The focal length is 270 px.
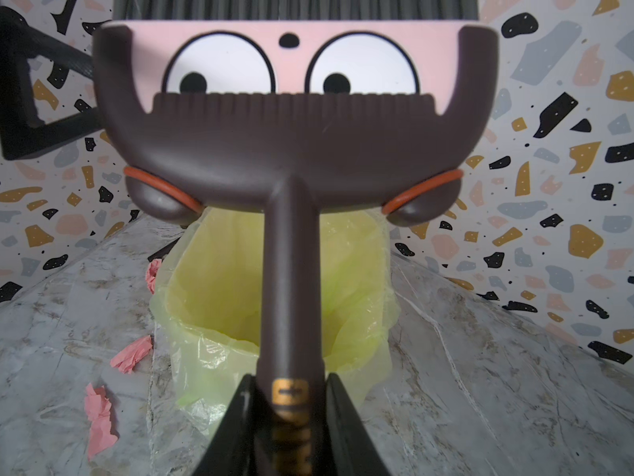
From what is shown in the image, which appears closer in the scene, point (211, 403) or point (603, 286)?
point (211, 403)

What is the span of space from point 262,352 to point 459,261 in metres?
0.642

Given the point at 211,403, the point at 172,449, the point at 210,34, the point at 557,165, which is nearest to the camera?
the point at 210,34

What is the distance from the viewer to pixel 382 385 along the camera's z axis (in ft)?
1.534

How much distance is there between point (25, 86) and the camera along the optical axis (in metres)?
0.122

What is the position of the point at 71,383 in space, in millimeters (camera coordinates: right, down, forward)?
(-397, 221, 395)

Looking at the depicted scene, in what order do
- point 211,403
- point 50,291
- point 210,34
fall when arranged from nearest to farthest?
1. point 210,34
2. point 211,403
3. point 50,291

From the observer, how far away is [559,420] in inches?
18.79

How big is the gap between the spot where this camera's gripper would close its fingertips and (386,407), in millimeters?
427

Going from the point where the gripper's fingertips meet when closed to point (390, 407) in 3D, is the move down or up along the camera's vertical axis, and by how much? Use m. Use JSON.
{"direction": "down", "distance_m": 0.207}

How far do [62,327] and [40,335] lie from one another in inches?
1.34

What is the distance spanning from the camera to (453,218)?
1.889 ft

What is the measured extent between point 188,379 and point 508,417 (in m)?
0.512

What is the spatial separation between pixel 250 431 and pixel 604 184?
0.580 m

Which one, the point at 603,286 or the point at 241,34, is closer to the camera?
the point at 241,34

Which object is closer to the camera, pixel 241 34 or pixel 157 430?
pixel 241 34

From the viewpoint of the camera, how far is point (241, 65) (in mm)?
87

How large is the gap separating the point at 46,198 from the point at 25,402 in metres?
0.357

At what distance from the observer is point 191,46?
0.281ft

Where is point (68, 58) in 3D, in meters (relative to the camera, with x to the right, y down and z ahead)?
(-0.124, -0.084, 0.121)

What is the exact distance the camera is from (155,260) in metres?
0.524

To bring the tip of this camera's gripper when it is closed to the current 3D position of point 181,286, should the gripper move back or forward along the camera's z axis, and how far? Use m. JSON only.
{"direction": "forward", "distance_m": 0.156}

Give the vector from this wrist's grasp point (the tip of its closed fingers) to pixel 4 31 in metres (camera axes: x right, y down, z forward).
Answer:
(-0.136, -0.141, 0.017)

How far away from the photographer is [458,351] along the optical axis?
1.730ft

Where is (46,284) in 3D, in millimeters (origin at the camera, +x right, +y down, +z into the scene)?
(-551, 88, 492)

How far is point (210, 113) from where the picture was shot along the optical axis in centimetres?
8.3

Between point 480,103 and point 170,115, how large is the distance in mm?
102
